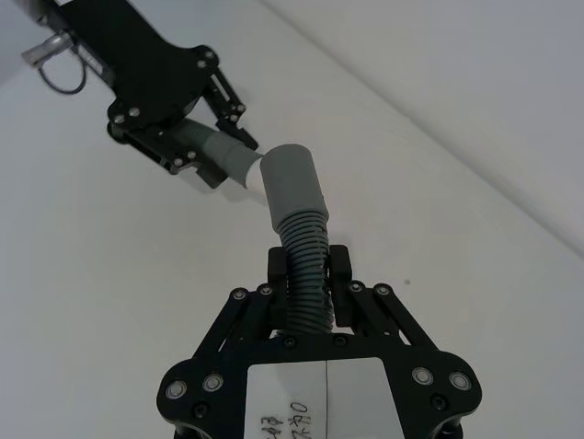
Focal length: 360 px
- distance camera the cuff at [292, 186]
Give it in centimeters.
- 17.4 cm
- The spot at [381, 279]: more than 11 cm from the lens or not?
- Yes
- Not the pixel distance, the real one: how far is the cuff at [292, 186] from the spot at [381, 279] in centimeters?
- 13.7 cm
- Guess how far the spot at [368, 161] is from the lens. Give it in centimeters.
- 35.0 cm
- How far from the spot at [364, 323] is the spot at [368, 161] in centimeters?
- 23.4 cm
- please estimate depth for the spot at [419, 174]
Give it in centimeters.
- 34.3 cm
